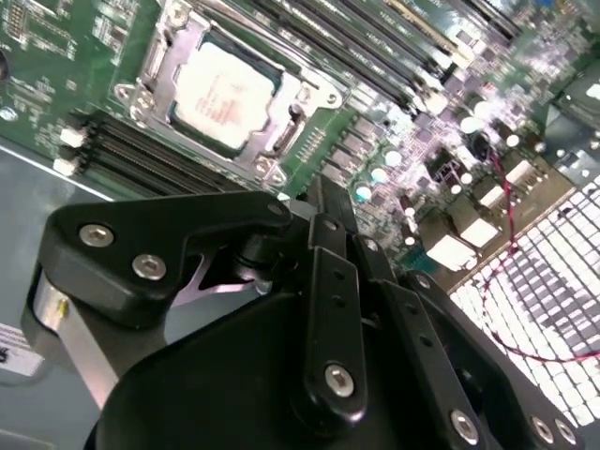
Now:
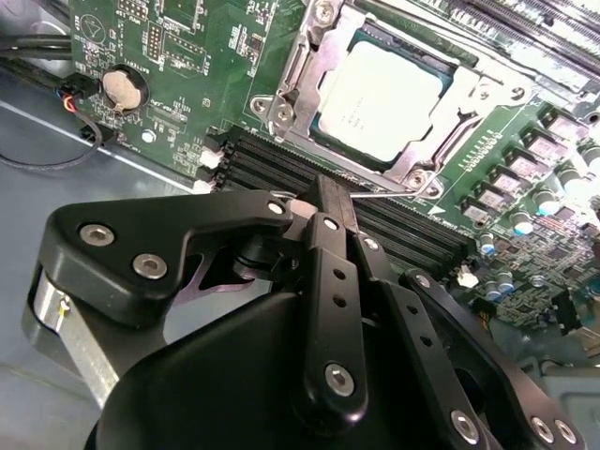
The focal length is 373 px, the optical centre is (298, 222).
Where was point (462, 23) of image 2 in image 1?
[286, 39]
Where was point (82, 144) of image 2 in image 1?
out of view
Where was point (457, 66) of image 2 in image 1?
[282, 71]
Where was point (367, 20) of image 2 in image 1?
[212, 26]
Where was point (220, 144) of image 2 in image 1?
[82, 123]
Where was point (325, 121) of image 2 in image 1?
[182, 110]
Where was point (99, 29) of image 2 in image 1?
out of view
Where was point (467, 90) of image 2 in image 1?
[294, 92]
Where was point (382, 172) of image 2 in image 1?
[232, 159]
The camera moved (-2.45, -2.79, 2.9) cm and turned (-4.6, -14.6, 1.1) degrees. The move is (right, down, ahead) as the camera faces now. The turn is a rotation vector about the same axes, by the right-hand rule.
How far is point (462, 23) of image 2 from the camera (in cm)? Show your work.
In image 1: (286, 39)
Lens distortion: small
Corrected for the turn = (286, 39) rotated by (4.6, 14.6, -1.1) degrees = (380, -6)
Disparity in x = 380 − 462 = -82 px
Pixels from centre = 380 − 298 = 82 px
Depth = (focal length × move right − pixels from centre × move ahead) ÷ disparity = (373 × (-2.45) − 82 × 2.9) ÷ (-82) = (-913.85 − 237.8) ÷ (-82) = -1151.65 ÷ (-82) = 14.0 cm
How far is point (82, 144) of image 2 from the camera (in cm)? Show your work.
In image 1: out of view, so can't triangulate
Depth by eye ≈ 20.8 cm
